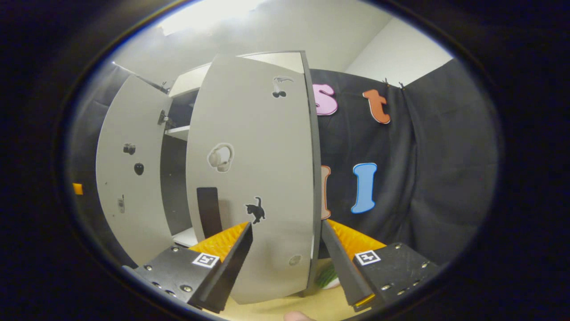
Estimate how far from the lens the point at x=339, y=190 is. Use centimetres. 68.8 centimetres
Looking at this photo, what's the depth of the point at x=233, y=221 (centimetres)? 23.0 centimetres
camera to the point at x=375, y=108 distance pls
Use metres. 0.695 metres
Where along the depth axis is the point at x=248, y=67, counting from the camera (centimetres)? 25.5 centimetres
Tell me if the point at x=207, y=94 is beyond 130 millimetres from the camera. yes
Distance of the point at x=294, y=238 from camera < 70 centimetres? yes
